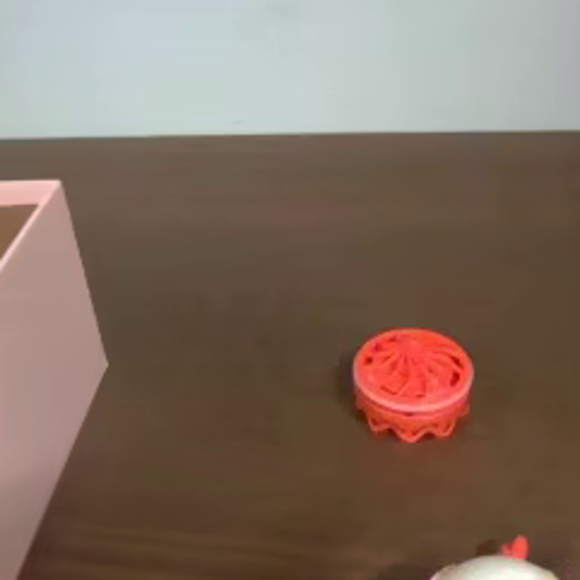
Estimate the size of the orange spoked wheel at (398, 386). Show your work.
Real size: about 4.9 cm
Edge pixels: (354, 386), (470, 386)
Apparent size = 470 - 354 = 116 px
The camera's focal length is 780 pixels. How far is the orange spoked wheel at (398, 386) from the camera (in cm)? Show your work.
Distance = focal length * real size / apparent size = 780 * 4.9 / 116 = 32.9 cm
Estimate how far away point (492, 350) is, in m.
0.39
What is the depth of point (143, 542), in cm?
30.1
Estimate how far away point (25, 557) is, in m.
0.30
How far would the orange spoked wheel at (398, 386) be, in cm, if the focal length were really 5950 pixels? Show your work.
Distance = focal length * real size / apparent size = 5950 * 4.9 / 116 = 251.3 cm
